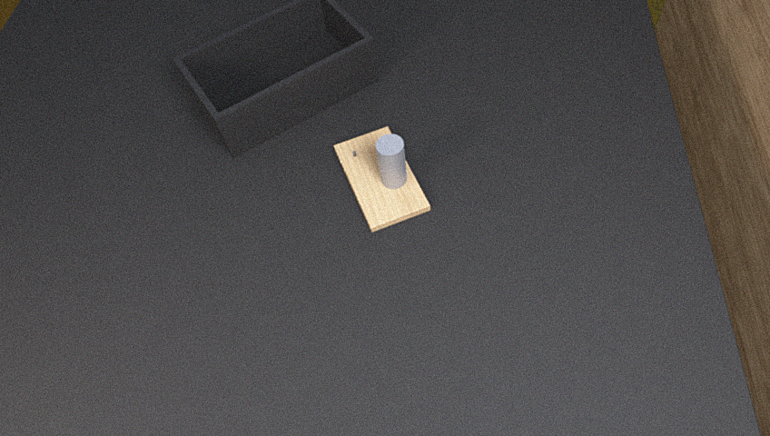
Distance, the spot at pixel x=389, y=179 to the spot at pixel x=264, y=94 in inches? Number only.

7.7

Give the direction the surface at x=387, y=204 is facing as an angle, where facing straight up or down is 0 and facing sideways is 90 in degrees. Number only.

0

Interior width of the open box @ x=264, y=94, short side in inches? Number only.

5.0

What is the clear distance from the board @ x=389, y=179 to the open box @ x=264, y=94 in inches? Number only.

2.8

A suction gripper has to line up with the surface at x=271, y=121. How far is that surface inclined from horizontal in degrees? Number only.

90

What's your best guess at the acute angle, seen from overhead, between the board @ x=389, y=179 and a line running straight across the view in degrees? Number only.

69

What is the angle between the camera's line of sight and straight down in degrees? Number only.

34

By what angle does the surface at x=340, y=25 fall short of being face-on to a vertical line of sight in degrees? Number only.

90

